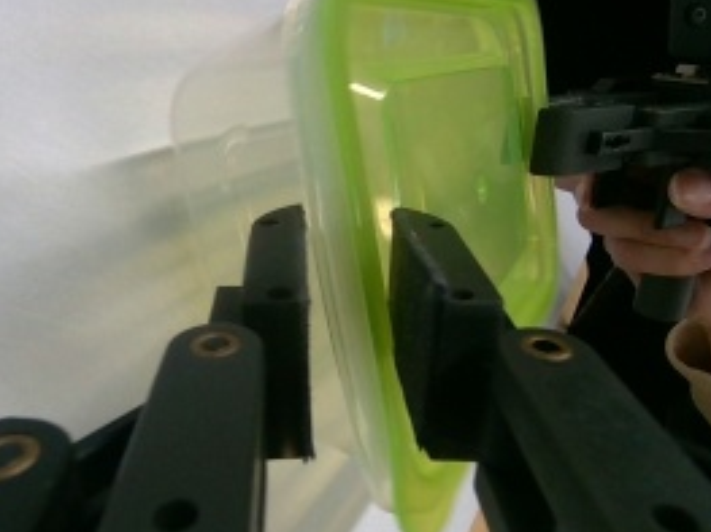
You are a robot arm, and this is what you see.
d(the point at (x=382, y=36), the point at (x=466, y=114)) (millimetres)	49
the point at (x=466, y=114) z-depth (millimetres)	198
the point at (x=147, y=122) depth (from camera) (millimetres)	152
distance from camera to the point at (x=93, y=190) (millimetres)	131
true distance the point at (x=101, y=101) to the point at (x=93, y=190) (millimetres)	26
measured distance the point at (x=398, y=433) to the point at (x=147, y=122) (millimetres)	102
